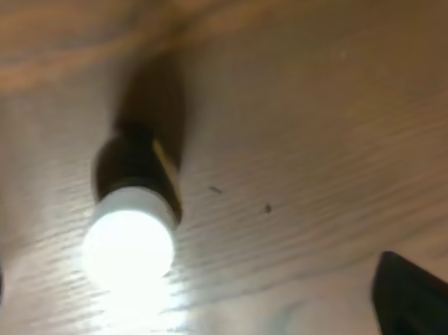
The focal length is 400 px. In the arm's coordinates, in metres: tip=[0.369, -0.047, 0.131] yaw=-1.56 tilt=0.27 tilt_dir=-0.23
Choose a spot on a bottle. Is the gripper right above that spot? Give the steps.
Bottle: at (130, 225)
Going straight down, the gripper lands at: (178, 223)
Gap right in the image ≈ -0.016 m
Gap up in the image ≈ 0.001 m
Image right, in the arm's axes = (cos(yaw), sin(yaw)) = (cos(-1.56), sin(-1.56)) = (0.011, -1.000)
Image up, in the arm's axes = (-sin(yaw), cos(yaw)) = (1.000, 0.011)
Move = gap right × image right + gap up × image up = -0.016 × (0.011, -1.000) + 0.001 × (1.000, 0.011) = (0.001, 0.016) m
Goal = tip + move = (0.369, -0.047) + (0.001, 0.016) = (0.370, -0.031) m
Length of the move = √(0.001² + 0.016²) = 0.016 m
Lined up (within 0.02 m)? 0.016 < 0.02, so yes
